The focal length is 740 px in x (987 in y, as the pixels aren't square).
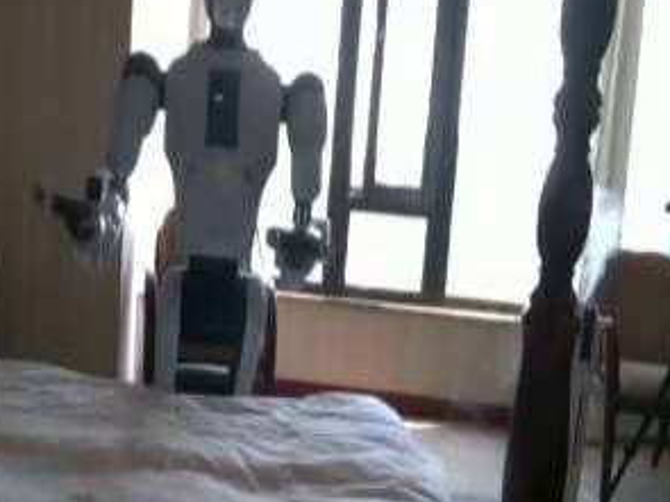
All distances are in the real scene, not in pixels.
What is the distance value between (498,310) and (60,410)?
3.65m

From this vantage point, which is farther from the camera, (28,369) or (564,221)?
(28,369)

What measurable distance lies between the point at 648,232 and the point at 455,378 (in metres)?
1.23

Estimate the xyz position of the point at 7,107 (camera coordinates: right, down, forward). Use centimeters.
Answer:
(-153.8, -51.3, 334.2)

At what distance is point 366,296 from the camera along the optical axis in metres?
4.59

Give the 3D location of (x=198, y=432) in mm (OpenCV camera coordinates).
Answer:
(-243, 244, 1287)

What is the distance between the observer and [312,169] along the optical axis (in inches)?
76.58

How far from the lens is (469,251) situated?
15.433ft

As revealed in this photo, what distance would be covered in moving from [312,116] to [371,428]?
2.365ft

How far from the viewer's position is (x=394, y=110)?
4670 millimetres

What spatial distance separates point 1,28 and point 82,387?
233.3 centimetres

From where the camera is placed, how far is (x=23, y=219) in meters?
3.35

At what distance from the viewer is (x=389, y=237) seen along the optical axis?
4.67m

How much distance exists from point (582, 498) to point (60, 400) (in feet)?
8.66

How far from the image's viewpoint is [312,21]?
15.142 feet

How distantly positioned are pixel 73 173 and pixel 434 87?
7.449 feet

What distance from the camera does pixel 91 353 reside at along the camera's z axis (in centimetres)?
336.1

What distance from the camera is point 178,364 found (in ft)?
6.19

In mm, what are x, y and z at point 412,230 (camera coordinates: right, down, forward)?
(452, -82, 4687)
